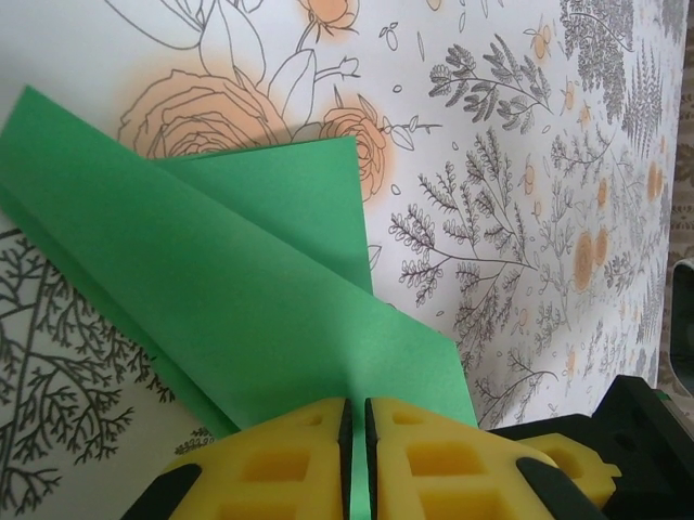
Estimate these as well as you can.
Looking through the camera, the spot at (117, 264) is about 6.9 cm away.
In the real scene, the spot at (590, 451) and the spot at (330, 256) are separated by 9.8 cm, point to point.
In this image, the depth of the spot at (543, 484) is roughly 5.7 cm.
Taking depth into account, the spot at (308, 161) and the spot at (117, 264) are 4.5 cm apart.
